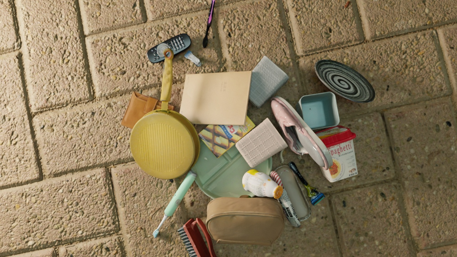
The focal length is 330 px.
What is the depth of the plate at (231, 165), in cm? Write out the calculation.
Edges: (191, 169), (271, 169)
Real span ≈ 22.8 cm
Span in the image = 271 − 191 = 80 px
Depth = focal length × real span / span in the image = 330 × 22.8 / 80 = 94.0 cm
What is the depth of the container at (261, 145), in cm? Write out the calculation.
Edges: (242, 156), (278, 131)
Real span ≈ 11.6 cm
Span in the image = √((278 − 242)² + (156 − 131)²) = 44 px
Depth = focal length × real span / span in the image = 330 × 11.6 / 44 = 87.0 cm
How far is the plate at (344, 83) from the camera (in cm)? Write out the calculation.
Edges: (314, 66), (375, 96)
Real span ≈ 18.2 cm
Span in the image = √((375 − 314)² + (96 − 66)²) = 68 px
Depth = focal length × real span / span in the image = 330 × 18.2 / 68 = 88.3 cm
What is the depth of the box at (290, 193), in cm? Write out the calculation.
Edges: (274, 169), (300, 224)
Real span ≈ 16.4 cm
Span in the image = √((300 − 274)² + (224 − 169)²) = 61 px
Depth = focal length × real span / span in the image = 330 × 16.4 / 61 = 88.7 cm
